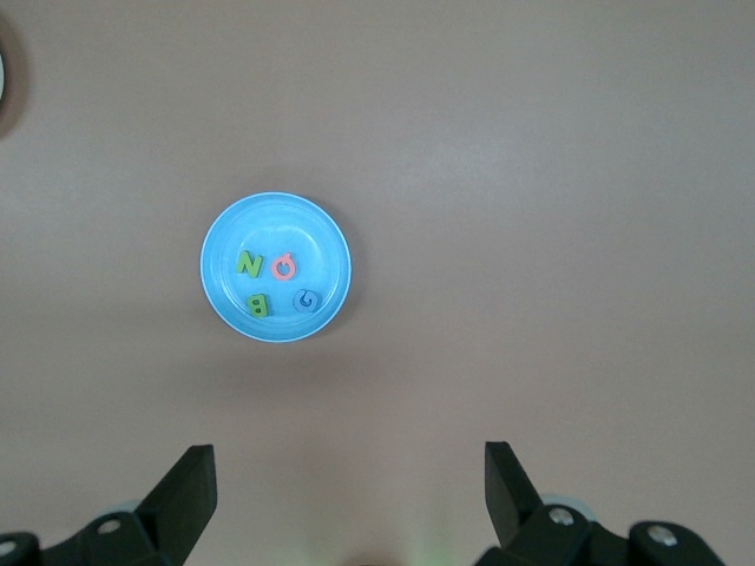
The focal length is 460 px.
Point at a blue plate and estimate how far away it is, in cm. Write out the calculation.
Location: (276, 260)
Edge pixels: (201, 267), (350, 267)
Span in the image = 350 - 201 = 149 px
True span ≈ 19.8 cm
Depth = focal length * true span / span in the image = 460 * 19.8 / 149 = 61.1 cm
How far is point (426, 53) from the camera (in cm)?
58.4
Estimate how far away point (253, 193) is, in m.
0.611
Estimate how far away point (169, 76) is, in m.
0.591
